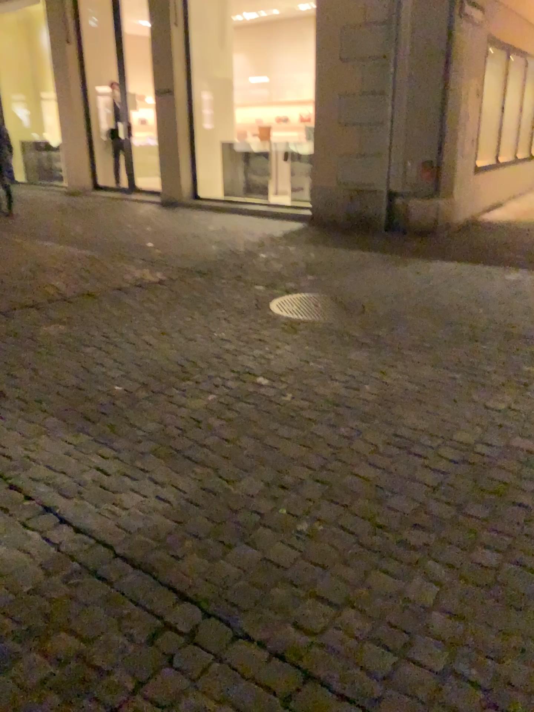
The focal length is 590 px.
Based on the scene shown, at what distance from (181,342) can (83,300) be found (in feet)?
4.08

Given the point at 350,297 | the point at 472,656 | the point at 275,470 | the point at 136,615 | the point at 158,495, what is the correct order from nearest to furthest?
the point at 472,656 → the point at 136,615 → the point at 158,495 → the point at 275,470 → the point at 350,297

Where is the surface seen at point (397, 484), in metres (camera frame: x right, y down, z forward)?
(0.50, 0.51, 2.24)

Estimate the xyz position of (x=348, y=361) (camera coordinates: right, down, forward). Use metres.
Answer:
(0.47, 0.08, 3.43)

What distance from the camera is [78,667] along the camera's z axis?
4.91 feet

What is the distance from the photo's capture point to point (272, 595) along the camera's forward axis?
5.67ft

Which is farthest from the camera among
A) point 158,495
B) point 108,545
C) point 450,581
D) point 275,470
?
point 275,470

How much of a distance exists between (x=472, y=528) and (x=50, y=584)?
53.4 inches

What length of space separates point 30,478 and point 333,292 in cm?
314

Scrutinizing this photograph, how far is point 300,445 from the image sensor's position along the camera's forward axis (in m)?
2.50

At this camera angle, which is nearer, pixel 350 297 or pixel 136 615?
pixel 136 615

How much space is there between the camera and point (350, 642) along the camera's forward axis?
1575 millimetres

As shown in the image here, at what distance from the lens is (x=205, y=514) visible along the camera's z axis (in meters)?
2.08

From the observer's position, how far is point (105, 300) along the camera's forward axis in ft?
15.1

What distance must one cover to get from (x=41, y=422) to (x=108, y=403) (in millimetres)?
322

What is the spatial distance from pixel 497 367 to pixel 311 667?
7.58 feet

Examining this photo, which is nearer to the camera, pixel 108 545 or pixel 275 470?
pixel 108 545

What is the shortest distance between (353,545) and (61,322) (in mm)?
2856

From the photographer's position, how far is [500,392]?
3014mm

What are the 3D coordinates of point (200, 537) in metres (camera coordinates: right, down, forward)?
(-0.22, 0.63, 1.97)

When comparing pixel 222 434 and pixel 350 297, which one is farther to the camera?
pixel 350 297

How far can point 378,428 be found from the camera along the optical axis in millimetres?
2639

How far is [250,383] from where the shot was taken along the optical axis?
311 cm
